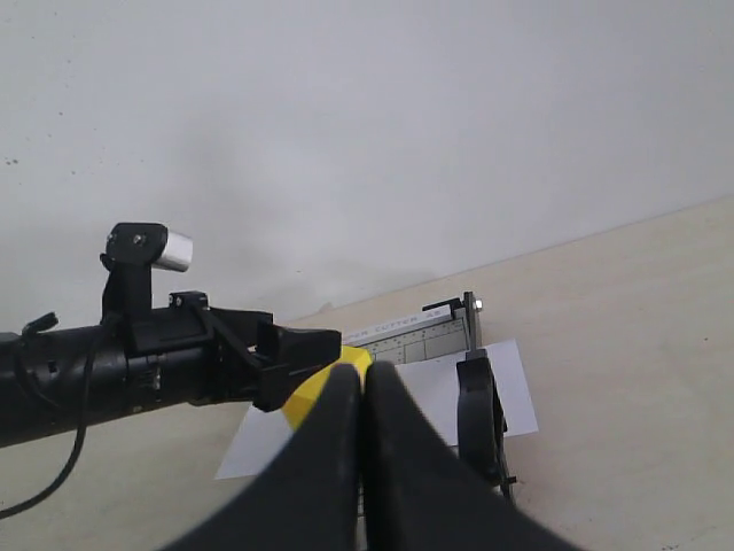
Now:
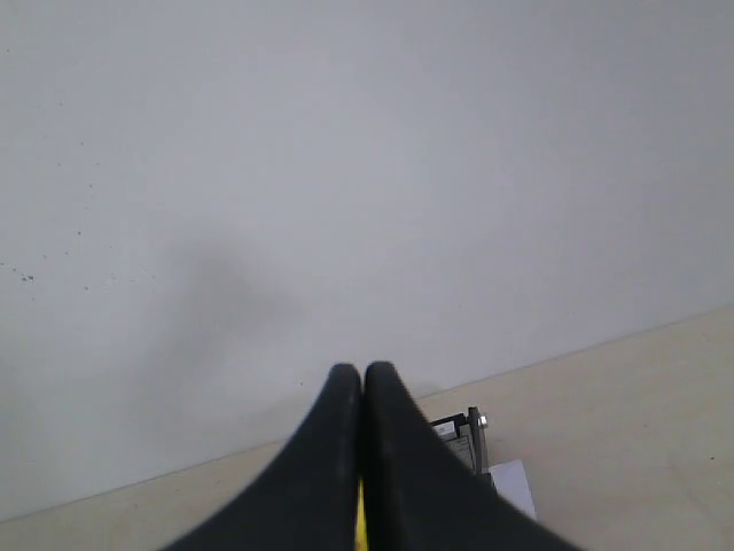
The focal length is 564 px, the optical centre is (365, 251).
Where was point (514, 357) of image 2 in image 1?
[512, 245]
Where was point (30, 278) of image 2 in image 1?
[14, 162]
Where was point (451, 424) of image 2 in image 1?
[446, 307]
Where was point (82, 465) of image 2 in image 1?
hidden
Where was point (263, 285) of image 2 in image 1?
[256, 170]
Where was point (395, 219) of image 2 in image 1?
[394, 100]
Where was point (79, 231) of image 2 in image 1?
[60, 111]
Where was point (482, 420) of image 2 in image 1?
[477, 304]
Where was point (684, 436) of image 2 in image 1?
[679, 318]
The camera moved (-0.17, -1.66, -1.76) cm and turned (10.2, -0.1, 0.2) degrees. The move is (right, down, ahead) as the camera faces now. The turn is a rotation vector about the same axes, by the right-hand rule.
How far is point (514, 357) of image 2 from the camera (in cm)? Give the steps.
In image 1: (512, 245)
Lens distortion: small
Without the rotation = (512, 245) rotated by (-10.2, 0.1, -0.2) degrees = (515, 346)
Shift in y = 346 − 357 = -11 px
Pixels from centre = 346 − 251 = 95 px
Depth = (focal length × move down − pixels from centre × move ahead) ÷ shift = (564 × (-1.66) − 95 × (-1.76)) ÷ (-11) = (-936.24 − (-167.2)) ÷ (-11) = -769.04 ÷ (-11) = 69.9 cm
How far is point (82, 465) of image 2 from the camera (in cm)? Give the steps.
In image 1: hidden, so can't triangulate
Depth by eye ≈ 80.7 cm
